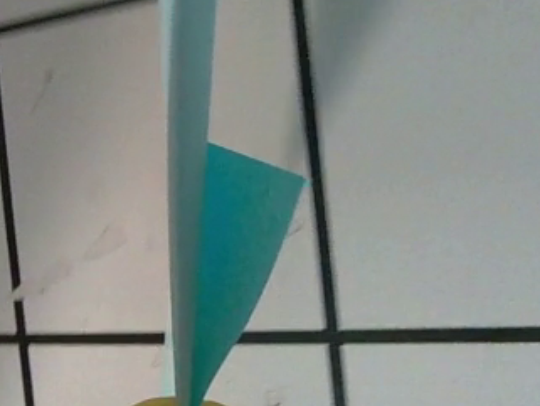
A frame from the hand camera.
> What's the depth of the spot at x=130, y=285 in this frame? Use cm. Digits only.
19.7
> What depth would a depth sensor at the camera report for the spot at x=451, y=19? Use cm. Digits only.
17.1
> What's the z-distance of the spot at x=404, y=81 from the camera? Use cm. Digits only.
17.4
> How far would I have to move to get from the spot at x=487, y=248 to the spot at x=404, y=81 in a straight line? Use cm. Digits only.
4.6
